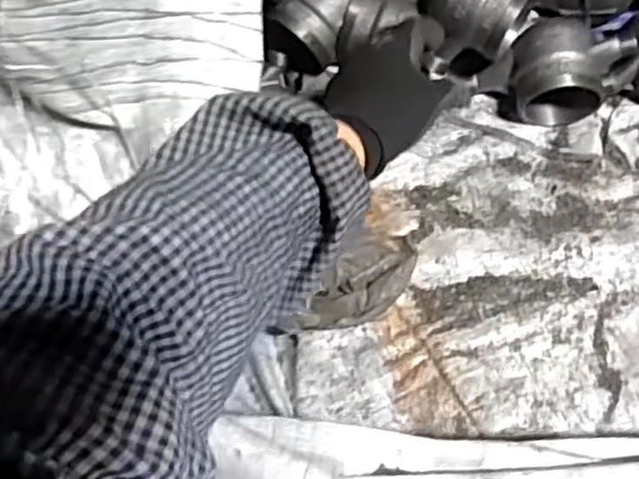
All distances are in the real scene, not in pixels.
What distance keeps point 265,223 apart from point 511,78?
0.397 meters

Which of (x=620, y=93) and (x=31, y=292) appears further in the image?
(x=620, y=93)

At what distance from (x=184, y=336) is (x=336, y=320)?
31.2 cm

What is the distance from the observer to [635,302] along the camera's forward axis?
0.616 m

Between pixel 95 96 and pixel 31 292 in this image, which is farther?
pixel 95 96

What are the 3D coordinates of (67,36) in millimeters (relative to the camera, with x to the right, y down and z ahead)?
(-144, -116, 399)

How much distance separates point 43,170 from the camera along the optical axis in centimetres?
46.7

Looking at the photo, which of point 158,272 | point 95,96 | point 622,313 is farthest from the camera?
point 622,313

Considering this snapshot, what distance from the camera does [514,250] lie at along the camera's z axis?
0.635 m

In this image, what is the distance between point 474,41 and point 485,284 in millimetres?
224

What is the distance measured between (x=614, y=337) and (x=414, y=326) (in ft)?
0.600

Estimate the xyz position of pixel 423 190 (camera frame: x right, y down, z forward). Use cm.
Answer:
(10.2, -4.9, 66.8)

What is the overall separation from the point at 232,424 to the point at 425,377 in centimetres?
20.2

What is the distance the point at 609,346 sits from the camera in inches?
24.16

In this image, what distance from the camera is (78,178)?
1.560 ft

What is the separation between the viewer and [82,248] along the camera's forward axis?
0.915 ft

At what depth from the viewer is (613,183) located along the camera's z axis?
2.113ft

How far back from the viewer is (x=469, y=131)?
67.2 cm

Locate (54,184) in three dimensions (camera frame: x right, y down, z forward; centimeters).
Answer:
(-17.8, -3.8, 47.2)

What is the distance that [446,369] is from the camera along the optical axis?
24.18 inches

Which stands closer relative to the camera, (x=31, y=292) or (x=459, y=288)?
(x=31, y=292)

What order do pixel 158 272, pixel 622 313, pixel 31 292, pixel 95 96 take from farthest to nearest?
pixel 622 313 → pixel 95 96 → pixel 158 272 → pixel 31 292

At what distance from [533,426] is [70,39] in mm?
474
